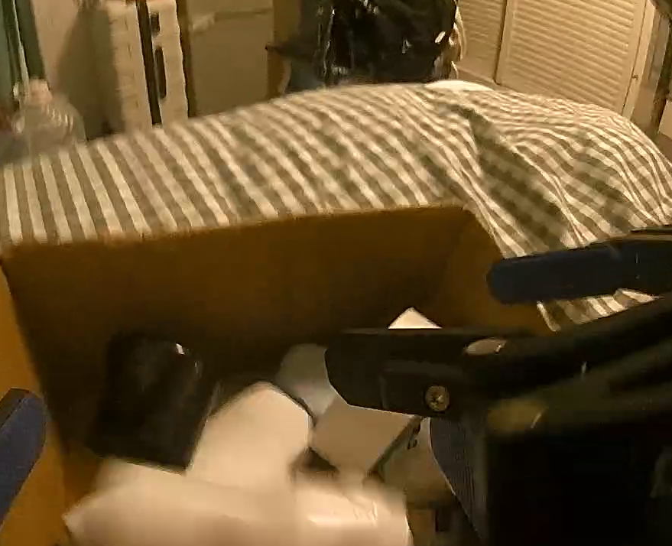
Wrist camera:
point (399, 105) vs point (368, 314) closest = point (368, 314)
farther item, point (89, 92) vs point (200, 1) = point (89, 92)
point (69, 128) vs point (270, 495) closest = point (270, 495)
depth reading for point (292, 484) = 7 inches
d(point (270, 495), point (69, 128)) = 58 inches
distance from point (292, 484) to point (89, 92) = 84 inches
